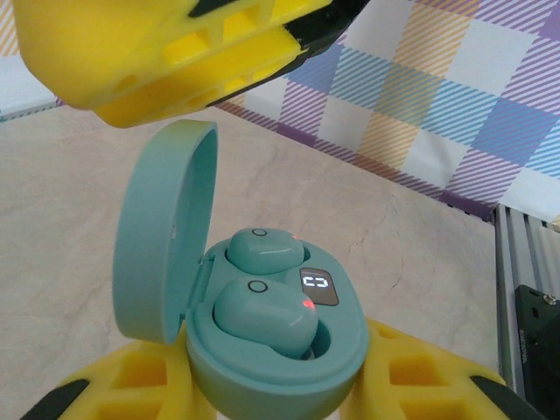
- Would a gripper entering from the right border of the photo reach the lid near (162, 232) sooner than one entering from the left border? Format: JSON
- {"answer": "no"}
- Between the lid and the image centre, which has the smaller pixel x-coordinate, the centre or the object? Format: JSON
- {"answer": "the object"}
